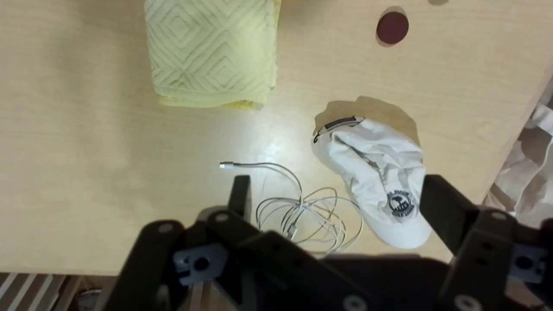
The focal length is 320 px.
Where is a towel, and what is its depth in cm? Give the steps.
Location: (211, 47)
Opposite edges: (148, 55), (276, 55)
Size in pixels = 276 - 148 = 128 px
Actual size: about 16.8 cm
Distance = focal length * actual size / size in pixels = 320 * 16.8 / 128 = 42.0 cm
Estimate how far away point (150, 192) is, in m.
0.533
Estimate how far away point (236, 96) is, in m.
0.440
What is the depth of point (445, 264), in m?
0.095
